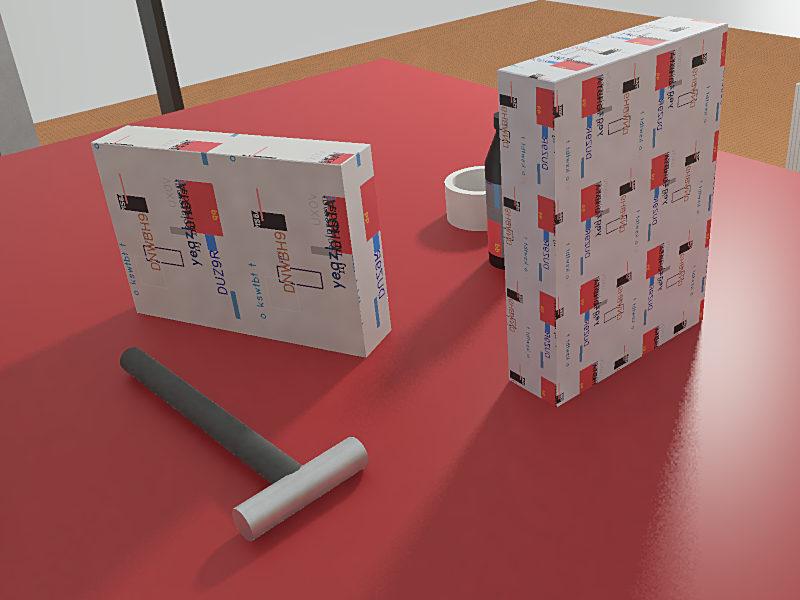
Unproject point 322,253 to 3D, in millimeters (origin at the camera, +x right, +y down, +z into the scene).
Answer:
(-71, -42, 803)

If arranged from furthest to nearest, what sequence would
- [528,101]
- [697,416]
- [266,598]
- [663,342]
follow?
[663,342], [697,416], [528,101], [266,598]

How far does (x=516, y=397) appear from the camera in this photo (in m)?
0.764

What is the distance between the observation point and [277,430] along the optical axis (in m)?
0.755

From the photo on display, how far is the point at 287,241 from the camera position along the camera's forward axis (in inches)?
32.11

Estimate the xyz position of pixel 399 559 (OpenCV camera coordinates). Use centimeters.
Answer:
(0.0, 18.0, 61.1)

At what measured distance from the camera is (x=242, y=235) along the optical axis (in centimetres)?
83.8

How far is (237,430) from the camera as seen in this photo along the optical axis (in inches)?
28.23

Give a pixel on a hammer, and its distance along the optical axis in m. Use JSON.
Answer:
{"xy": [251, 450], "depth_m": 0.696}

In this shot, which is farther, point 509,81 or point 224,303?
point 224,303

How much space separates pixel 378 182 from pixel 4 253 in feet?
1.656

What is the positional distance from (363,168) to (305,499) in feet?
0.976

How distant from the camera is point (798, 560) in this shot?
1.896 ft

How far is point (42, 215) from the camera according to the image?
1250mm

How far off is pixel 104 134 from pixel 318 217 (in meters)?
0.933

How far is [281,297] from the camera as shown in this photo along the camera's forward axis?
854 mm

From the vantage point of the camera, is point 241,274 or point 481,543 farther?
point 241,274

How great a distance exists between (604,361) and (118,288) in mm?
571
